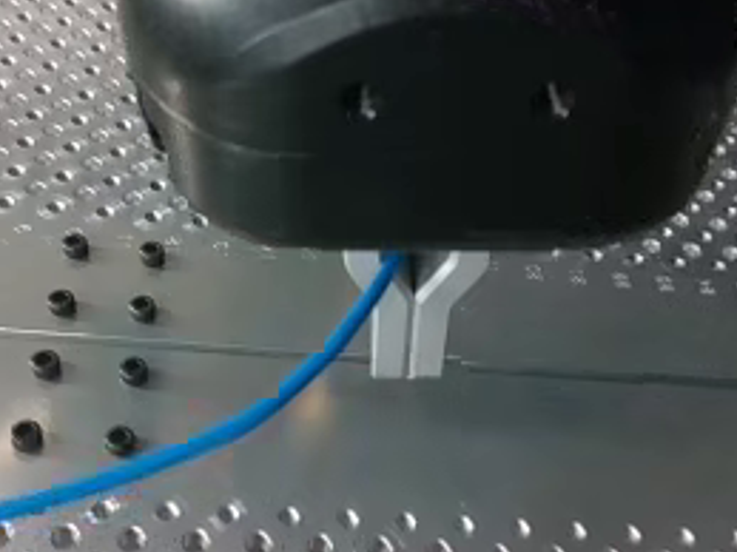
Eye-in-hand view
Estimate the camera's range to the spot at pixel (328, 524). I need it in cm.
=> Roughly 28.6 centimeters.
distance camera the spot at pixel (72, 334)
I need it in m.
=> 0.322 meters, roughly.
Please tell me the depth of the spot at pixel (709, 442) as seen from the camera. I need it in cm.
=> About 33.7 centimeters.
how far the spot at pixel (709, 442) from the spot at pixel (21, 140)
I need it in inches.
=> Best guess: 12.6 inches.
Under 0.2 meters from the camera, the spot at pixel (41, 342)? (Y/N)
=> N.
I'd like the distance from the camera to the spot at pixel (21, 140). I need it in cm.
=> About 39.1 centimeters.
